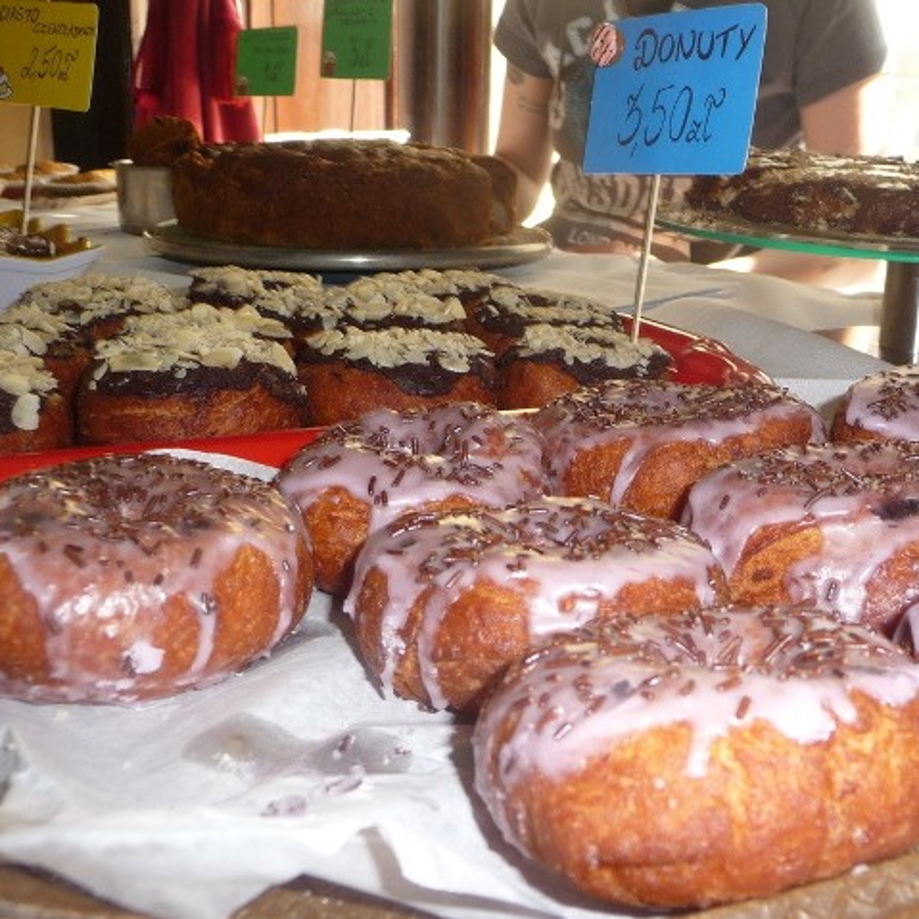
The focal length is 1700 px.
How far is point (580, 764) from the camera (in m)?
0.399
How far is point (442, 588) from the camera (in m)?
0.477
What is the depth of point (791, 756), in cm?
39.7
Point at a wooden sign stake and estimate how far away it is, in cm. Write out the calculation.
Location: (29, 167)
Edge pixels: (23, 233), (35, 106)
Size in the image = sqrt((35 - 23)^2 + (233 - 106)^2) = 128 px
Physical size ≈ 6.7 cm
Distance = focal length * physical size / size in the image = 1700 * 6.7 / 128 = 89.0 cm
